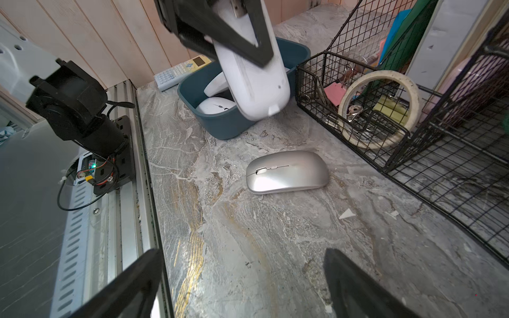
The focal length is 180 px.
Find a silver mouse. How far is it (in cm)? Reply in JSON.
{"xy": [295, 170], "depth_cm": 23.8}
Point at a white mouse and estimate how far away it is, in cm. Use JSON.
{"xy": [214, 105], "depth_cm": 36.3}
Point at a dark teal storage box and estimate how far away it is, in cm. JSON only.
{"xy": [225, 125], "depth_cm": 29.4}
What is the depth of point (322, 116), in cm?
31.4
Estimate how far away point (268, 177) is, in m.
0.243
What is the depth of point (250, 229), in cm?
22.9
